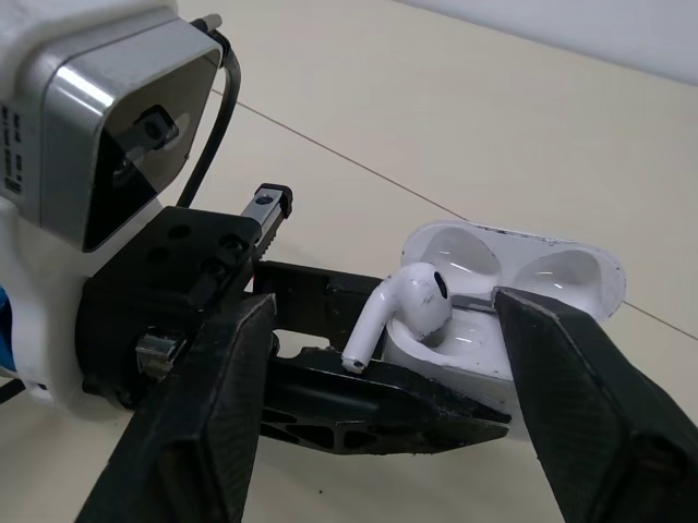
> Estimate how far from the lens the surface at (230, 502) is. I need it in m. No need to be exact.
0.07
> what is distance of the surface at (359, 326) to the camera
I need it in m. No need to be exact.
0.10
> Give the 3D distance separating the surface at (145, 316) and the surface at (230, 502). I need it in m. No need to be exact.
0.05
